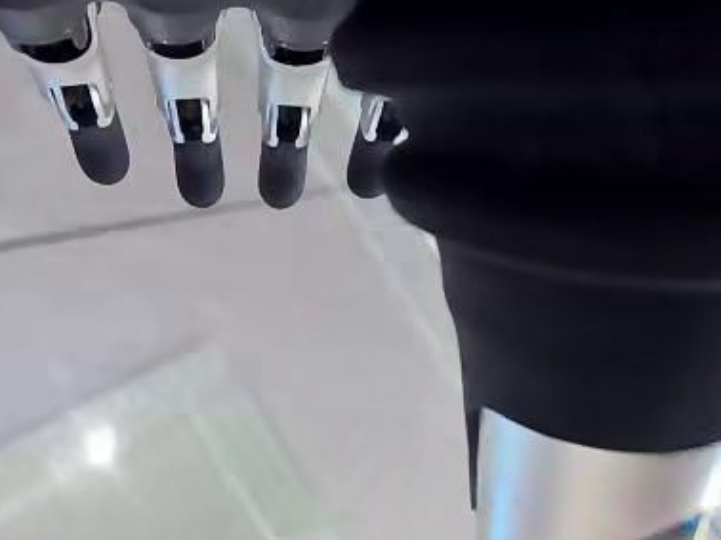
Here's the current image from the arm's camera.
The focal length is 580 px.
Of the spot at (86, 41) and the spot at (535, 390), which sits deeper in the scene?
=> spot at (86, 41)
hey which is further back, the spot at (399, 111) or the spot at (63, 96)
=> spot at (63, 96)
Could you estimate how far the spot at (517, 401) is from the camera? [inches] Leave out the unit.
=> 2.7
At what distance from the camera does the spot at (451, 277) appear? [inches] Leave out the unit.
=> 2.8
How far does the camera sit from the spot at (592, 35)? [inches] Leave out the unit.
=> 1.9
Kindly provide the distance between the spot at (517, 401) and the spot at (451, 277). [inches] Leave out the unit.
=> 0.6
